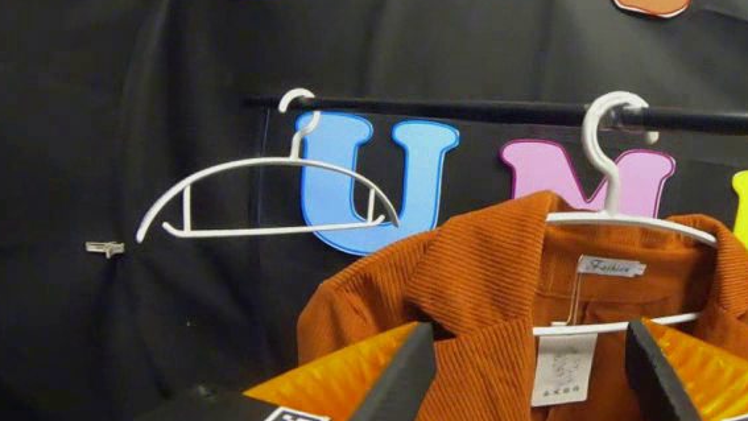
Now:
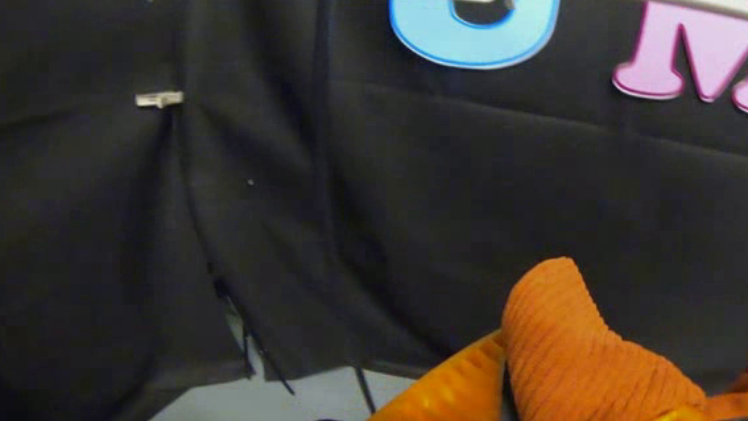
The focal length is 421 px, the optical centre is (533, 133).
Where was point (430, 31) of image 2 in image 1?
[336, 219]
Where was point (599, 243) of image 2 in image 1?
hidden
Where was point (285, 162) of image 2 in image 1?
[219, 314]
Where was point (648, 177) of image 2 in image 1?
hidden
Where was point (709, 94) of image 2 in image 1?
hidden
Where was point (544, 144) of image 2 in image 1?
hidden
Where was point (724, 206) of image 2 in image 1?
hidden
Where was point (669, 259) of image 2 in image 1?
hidden
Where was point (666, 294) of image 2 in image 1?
out of view
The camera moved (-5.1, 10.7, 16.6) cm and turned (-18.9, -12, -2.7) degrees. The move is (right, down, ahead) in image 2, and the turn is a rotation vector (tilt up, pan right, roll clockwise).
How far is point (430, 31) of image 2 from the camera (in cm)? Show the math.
Same point in image 1: (336, 219)
Lens distortion: too large to triangulate
Depth by eye ≈ 67.4 cm
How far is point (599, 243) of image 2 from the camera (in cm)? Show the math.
Same point in image 1: hidden, so can't triangulate
Depth by eye ≈ 69.7 cm
